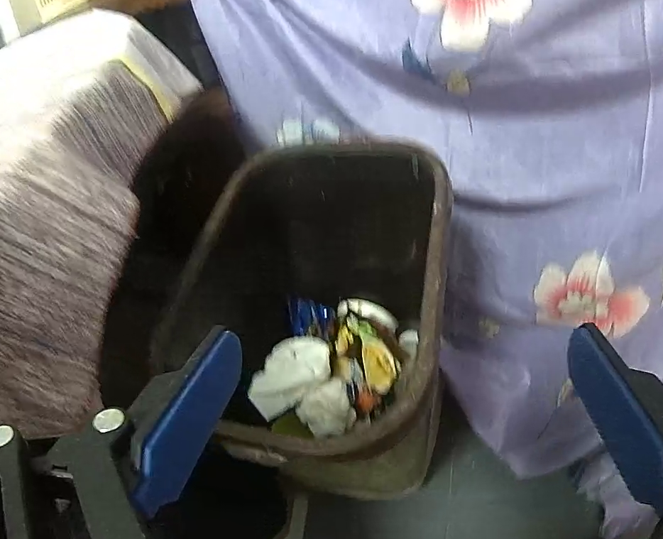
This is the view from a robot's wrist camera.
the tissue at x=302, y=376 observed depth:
0.408 metres
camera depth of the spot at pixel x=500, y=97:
0.409 metres
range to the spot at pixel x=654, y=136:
0.306 metres
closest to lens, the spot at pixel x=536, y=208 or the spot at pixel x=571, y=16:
the spot at pixel x=571, y=16
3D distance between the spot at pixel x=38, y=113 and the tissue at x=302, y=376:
0.320 metres
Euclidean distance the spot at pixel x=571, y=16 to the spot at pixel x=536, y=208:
0.234 metres
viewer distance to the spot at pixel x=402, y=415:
0.246 metres
